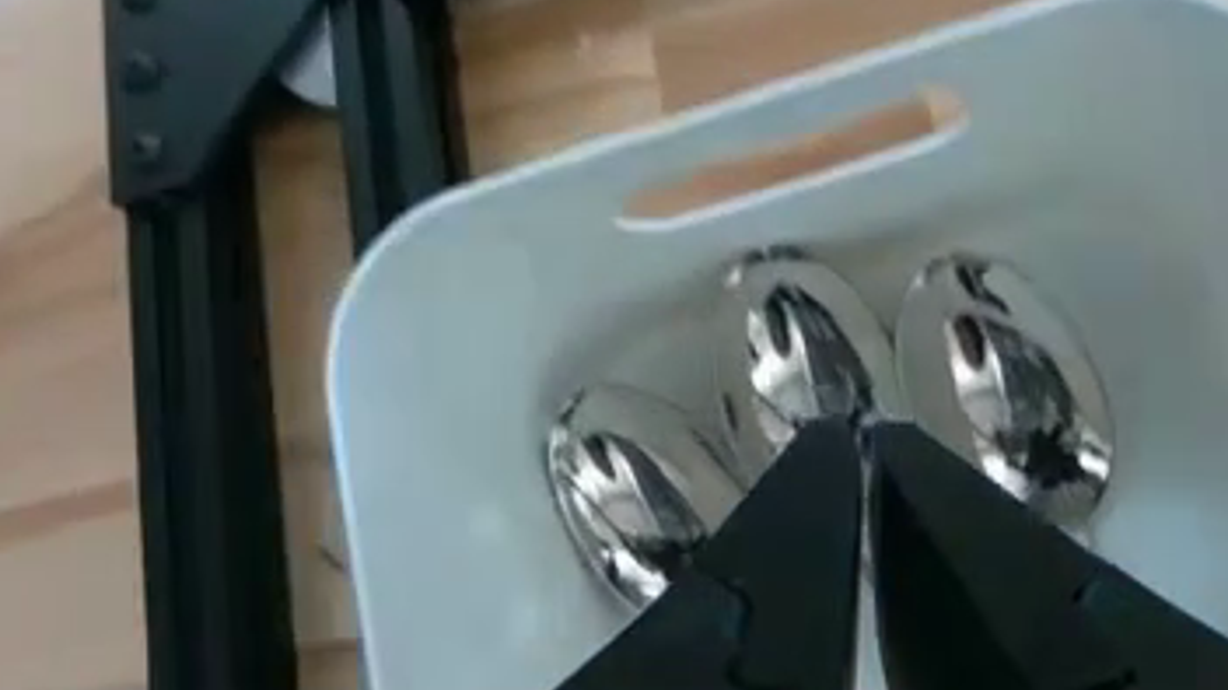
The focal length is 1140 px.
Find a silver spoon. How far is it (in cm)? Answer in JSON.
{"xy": [1002, 380], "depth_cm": 18.8}
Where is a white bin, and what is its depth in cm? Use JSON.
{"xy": [1124, 169], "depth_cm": 19.7}
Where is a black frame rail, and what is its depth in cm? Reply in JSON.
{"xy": [215, 1], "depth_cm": 25.4}
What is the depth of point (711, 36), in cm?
25.3
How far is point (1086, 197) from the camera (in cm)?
20.7
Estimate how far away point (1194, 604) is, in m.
0.202
